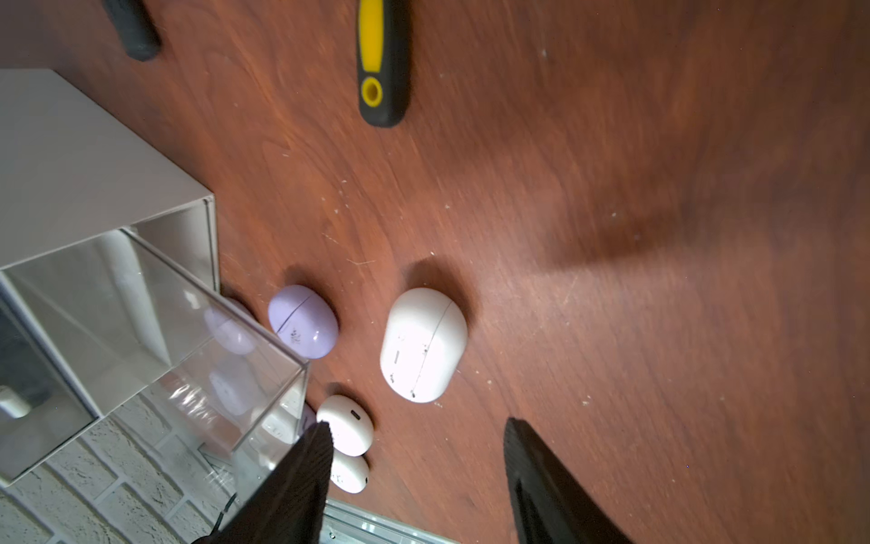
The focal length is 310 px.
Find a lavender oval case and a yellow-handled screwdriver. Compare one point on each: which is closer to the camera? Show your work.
Lavender oval case: pixel (303, 322), depth ≈ 18.3 cm
Yellow-handled screwdriver: pixel (382, 19), depth ≈ 9.3 cm
Compare the depths: 9.3 < 18.3
Answer: yellow-handled screwdriver
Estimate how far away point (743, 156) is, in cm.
8.1
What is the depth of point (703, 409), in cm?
11.7
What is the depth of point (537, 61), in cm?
9.2
